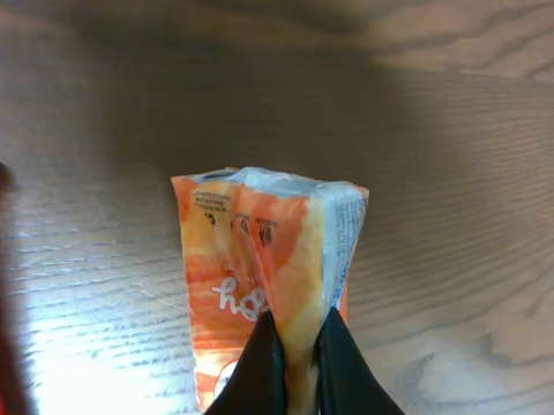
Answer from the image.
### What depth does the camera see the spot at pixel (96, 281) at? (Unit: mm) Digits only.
154

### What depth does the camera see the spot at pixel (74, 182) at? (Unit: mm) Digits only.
148

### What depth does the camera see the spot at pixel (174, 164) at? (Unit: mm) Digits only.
164

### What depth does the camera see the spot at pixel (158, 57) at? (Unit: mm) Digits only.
158

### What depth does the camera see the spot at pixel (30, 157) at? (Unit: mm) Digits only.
142

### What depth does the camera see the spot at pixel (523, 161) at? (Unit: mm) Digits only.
264

